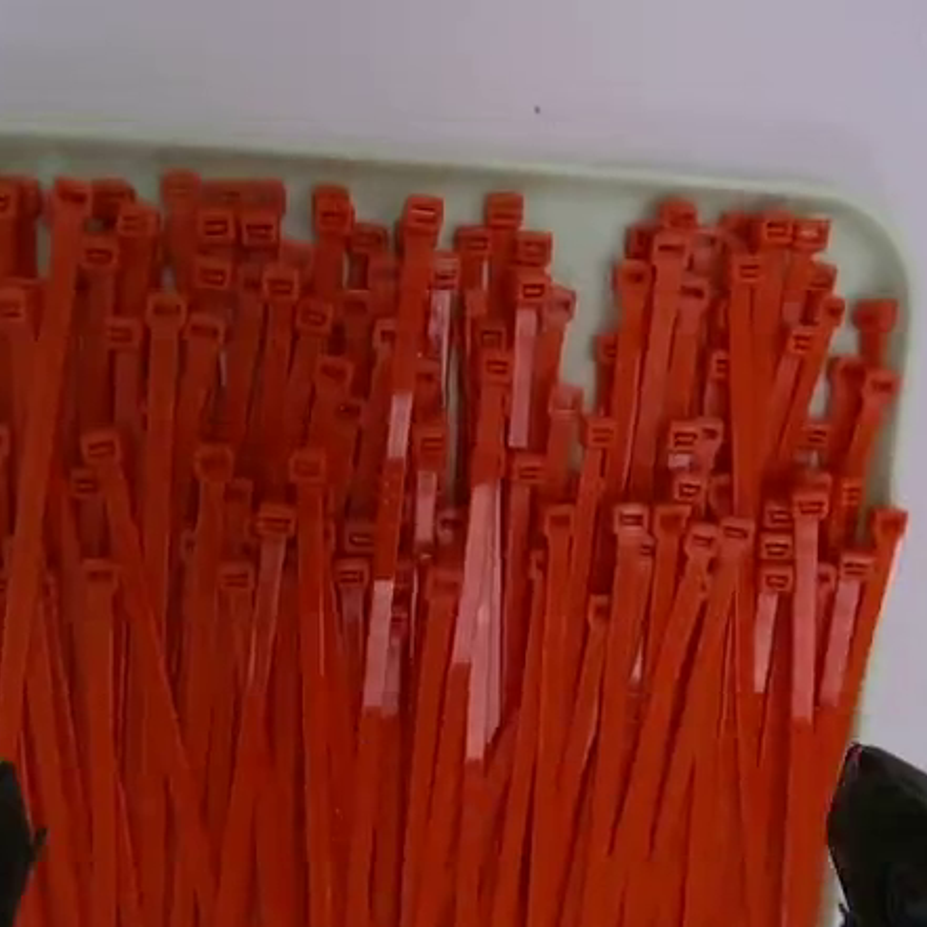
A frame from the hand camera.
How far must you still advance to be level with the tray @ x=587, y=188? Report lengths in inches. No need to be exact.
6 inches
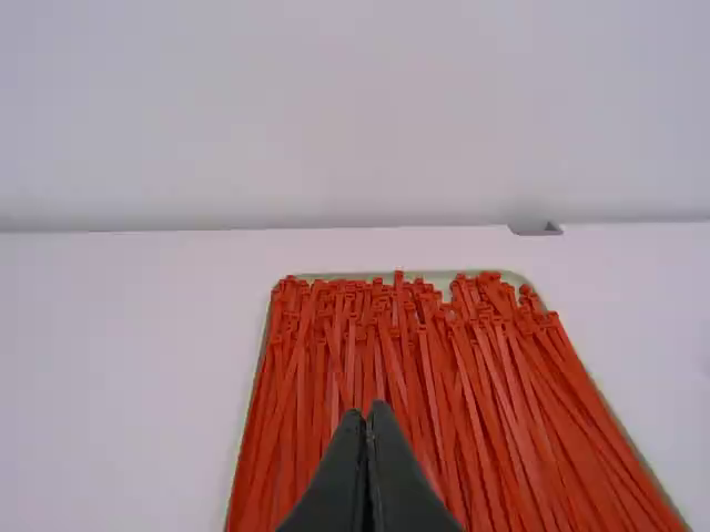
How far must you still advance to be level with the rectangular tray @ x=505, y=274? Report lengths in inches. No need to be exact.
13 inches
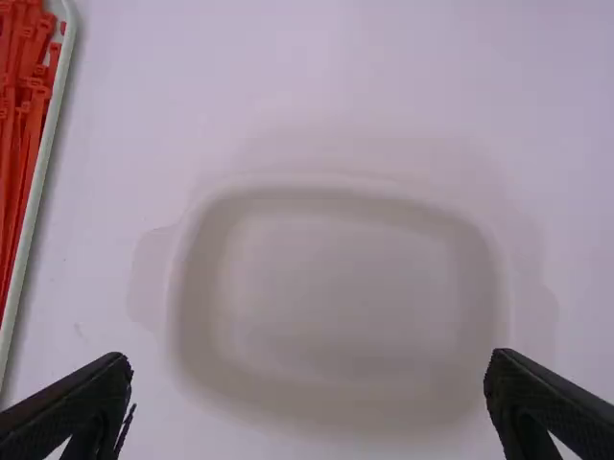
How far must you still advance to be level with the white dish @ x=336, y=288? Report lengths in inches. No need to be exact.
5 inches
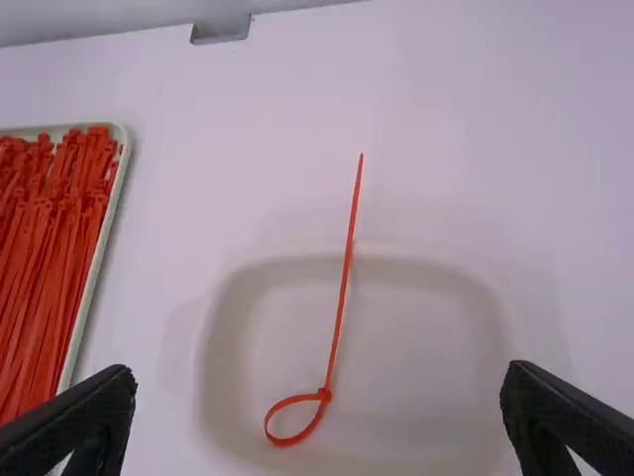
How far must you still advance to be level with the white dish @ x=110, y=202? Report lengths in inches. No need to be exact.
10 inches
